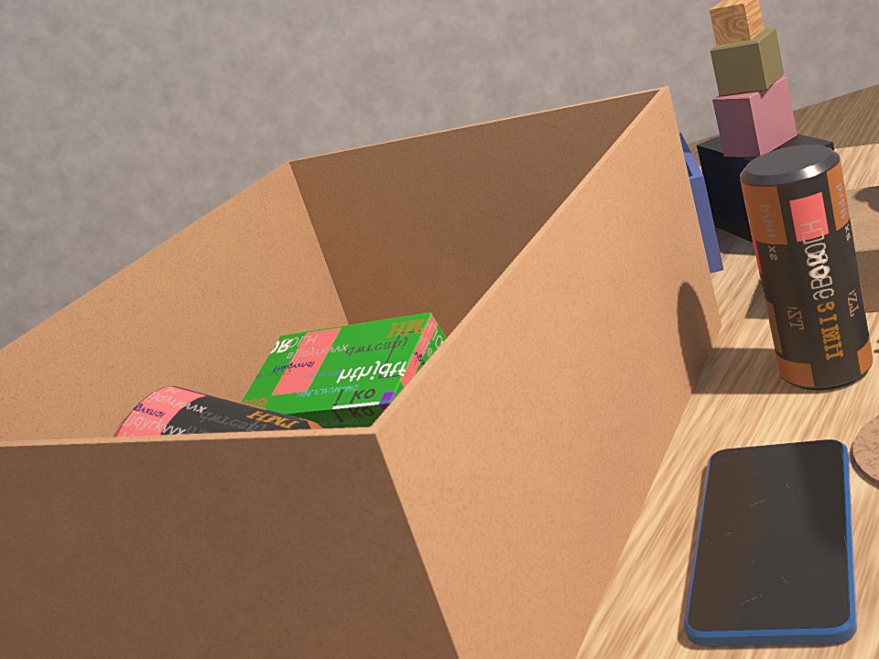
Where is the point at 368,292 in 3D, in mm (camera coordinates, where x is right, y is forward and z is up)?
(-56, 841, 29)

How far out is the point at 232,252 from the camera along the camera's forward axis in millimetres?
749

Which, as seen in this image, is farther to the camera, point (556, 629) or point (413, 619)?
point (556, 629)

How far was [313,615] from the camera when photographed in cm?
41.5

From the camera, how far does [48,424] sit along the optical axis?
603 millimetres

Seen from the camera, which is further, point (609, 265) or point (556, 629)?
point (609, 265)

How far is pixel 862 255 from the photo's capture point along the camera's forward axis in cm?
67.1

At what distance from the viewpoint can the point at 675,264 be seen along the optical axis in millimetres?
653

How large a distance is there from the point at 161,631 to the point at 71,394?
0.20 metres

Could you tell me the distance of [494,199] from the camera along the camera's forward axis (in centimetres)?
75.4

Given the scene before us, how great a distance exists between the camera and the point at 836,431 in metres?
0.58

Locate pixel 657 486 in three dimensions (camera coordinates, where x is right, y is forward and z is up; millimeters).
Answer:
(119, 583, -85)

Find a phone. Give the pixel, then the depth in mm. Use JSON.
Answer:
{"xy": [774, 548], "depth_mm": 495}

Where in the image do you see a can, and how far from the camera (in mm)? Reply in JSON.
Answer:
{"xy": [808, 265], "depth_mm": 585}

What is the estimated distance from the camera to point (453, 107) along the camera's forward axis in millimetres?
3420

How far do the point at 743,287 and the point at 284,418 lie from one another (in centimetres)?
40.4

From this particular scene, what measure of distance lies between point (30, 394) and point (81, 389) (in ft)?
0.12

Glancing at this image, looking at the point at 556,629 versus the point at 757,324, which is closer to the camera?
the point at 556,629
